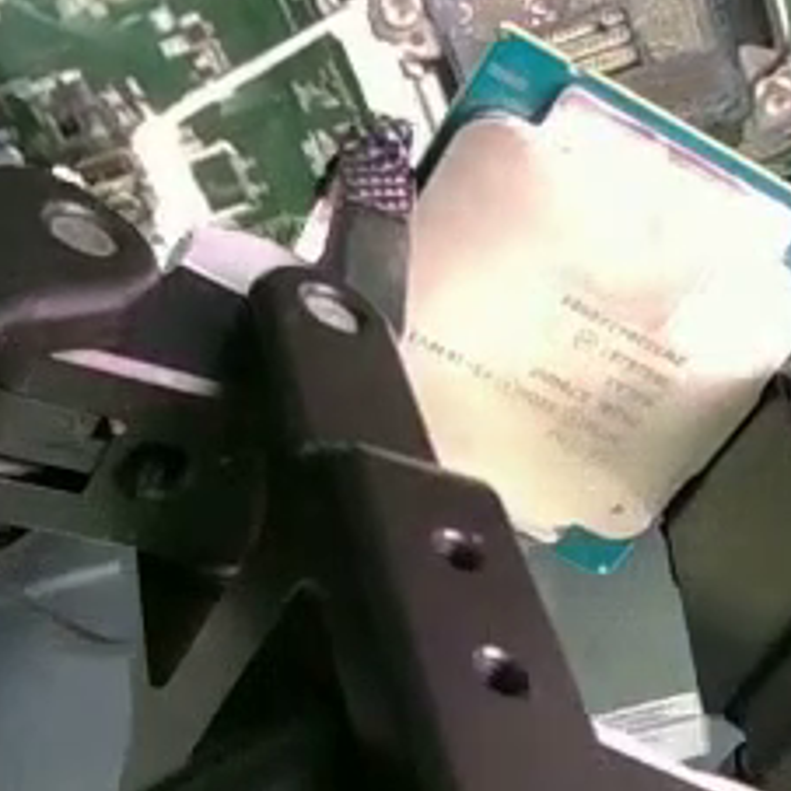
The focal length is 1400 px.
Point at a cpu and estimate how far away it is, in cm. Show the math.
Position in the image: (621, 316)
Opposite edges: (410, 208), (746, 411)
Size in the image = sqrt((746 - 410)^2 + (411 - 208)^2) = 393 px
True size: about 4.2 cm
Depth = focal length * true size / size in the image = 1400 * 4.2 / 393 = 15.0 cm
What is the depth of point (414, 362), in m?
0.15
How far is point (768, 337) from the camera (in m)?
0.15
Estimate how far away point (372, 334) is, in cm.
11.0
